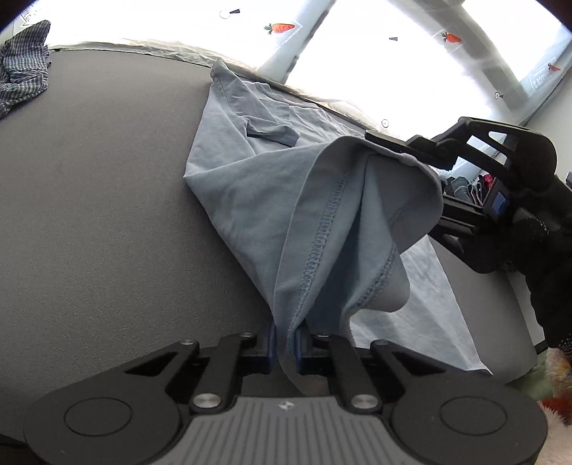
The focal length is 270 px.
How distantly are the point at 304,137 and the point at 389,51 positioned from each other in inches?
16.42

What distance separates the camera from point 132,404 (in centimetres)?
5.3

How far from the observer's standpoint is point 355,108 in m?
0.693

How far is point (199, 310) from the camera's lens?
7.90 inches

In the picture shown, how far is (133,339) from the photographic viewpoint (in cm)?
16.2

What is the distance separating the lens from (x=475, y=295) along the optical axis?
472mm

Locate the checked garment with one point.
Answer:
(21, 82)

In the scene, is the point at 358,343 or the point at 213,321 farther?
the point at 358,343

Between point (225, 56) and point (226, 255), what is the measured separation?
61.1cm

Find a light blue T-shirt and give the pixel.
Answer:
(257,186)

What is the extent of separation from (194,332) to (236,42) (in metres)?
0.687

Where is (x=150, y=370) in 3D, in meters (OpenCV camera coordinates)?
(-0.046, 0.038, 0.078)

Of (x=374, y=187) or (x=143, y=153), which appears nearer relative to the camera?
(x=374, y=187)

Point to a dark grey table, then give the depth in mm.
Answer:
(89, 197), 202 mm

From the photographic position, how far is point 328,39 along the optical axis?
49.6cm

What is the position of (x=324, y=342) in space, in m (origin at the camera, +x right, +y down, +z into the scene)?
(0.016, 0.033, 0.102)

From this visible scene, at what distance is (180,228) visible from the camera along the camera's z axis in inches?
9.23

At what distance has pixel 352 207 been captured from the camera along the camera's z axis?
123mm

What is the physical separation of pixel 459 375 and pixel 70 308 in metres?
0.228

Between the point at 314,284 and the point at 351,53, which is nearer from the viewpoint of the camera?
the point at 314,284
